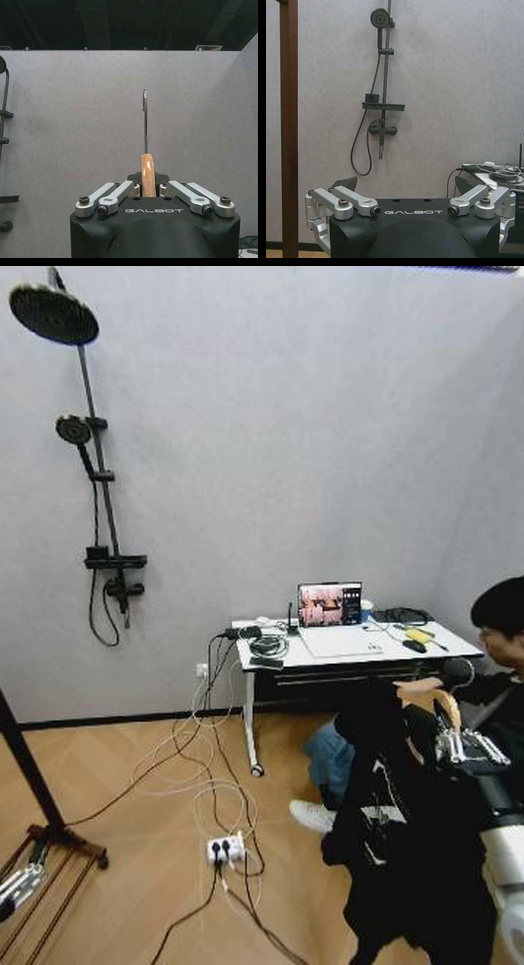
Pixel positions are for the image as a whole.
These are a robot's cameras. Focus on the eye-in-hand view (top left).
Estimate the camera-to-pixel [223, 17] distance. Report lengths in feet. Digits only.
10.1
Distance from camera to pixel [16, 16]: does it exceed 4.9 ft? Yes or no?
yes
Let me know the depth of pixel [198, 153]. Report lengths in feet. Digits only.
4.1
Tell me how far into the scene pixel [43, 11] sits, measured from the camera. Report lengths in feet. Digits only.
9.5
